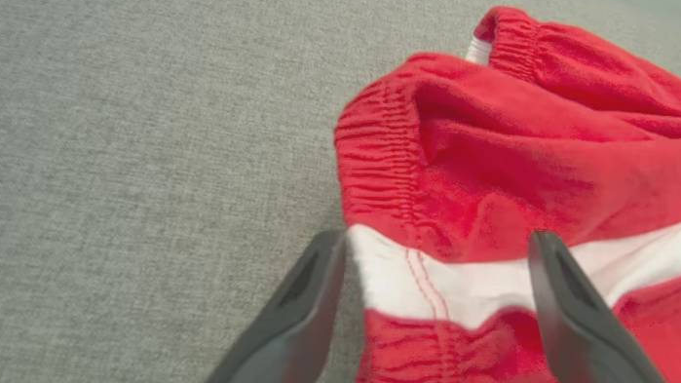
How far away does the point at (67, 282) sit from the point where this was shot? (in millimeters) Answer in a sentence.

From where the picture was taken, the point at (67, 282) is about 127 millimeters away.

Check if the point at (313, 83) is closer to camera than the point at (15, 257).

no

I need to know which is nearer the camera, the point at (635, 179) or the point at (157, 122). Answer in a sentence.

Of the point at (635, 179) and the point at (157, 122), the shallower in depth is the point at (635, 179).

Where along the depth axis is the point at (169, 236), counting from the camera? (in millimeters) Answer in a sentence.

The point at (169, 236) appears at a camera distance of 138 millimeters.

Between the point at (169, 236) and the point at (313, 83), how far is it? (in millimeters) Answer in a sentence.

The 3D distance between the point at (313, 83) and the point at (169, 236) comes to 82 millimeters.

